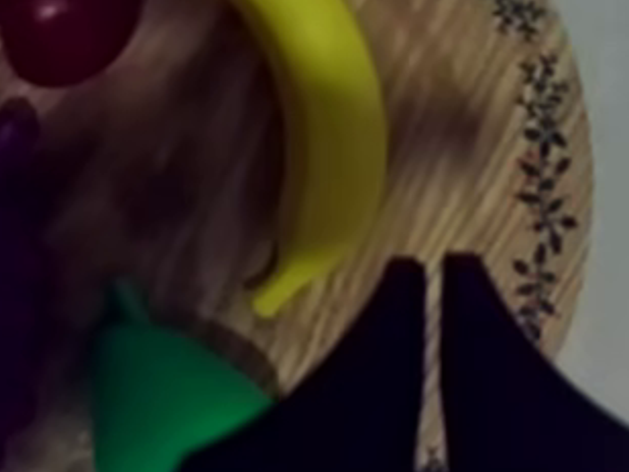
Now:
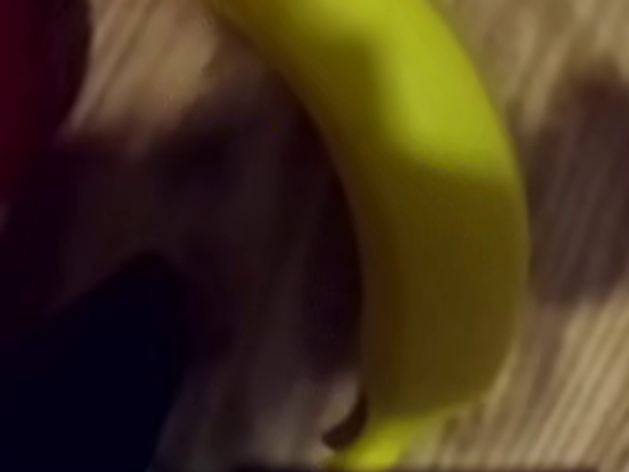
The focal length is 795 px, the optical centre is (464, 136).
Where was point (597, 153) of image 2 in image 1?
[436, 119]
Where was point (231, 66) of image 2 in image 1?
[221, 35]
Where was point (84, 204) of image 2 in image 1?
[122, 104]
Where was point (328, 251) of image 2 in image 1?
[265, 156]
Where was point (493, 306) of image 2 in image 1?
[361, 183]
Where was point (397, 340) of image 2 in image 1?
[303, 199]
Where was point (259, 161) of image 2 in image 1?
[231, 93]
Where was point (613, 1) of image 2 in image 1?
[454, 25]
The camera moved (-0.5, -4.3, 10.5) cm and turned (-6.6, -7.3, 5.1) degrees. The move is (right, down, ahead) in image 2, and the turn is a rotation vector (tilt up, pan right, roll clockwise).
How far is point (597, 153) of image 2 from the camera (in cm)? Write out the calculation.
Same point in image 1: (436, 119)
Lens distortion: small
Without the rotation = (436, 119) rotated by (6.6, 7.3, -5.1) degrees = (532, 25)
Parallax in y = 25 - 153 = -128 px
Pixels from centre = 25 - 136 = -111 px
Depth = (focal length × move down - pixels from centre × move ahead) / parallax = (795 × (-4.3) - (-111) × 10.5) / (-128) = (-3418.5 - (-1165.5)) / (-128) = -2253 / (-128) = 17.6 cm
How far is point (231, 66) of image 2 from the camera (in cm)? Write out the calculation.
Same point in image 1: (221, 35)
Lens distortion: too large to triangulate
Estimated depth ≈ 14.9 cm
